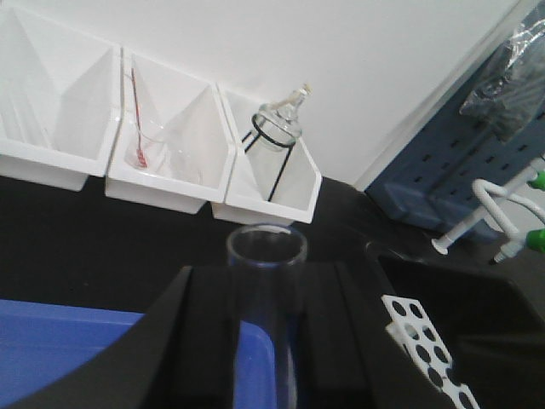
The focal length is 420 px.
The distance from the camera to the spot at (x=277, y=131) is 0.629 m.
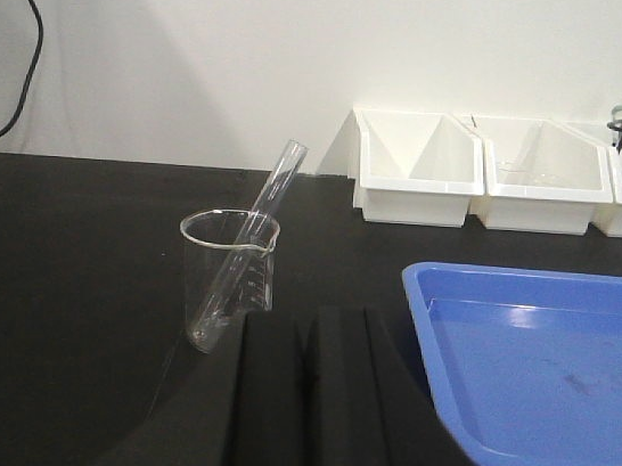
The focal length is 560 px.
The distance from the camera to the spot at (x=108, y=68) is 0.863 m.
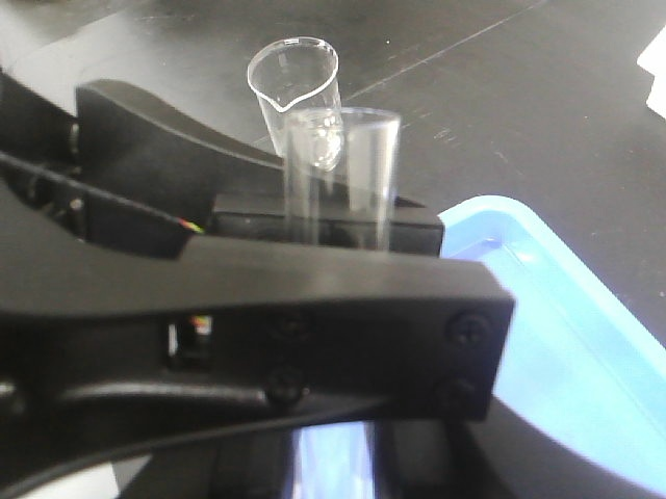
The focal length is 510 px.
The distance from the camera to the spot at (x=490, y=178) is 0.464 m.
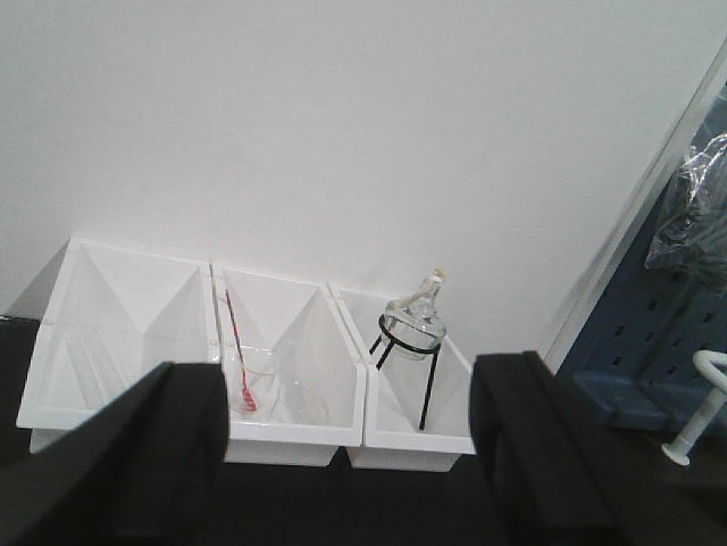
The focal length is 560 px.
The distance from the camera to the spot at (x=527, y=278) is 0.858 m.
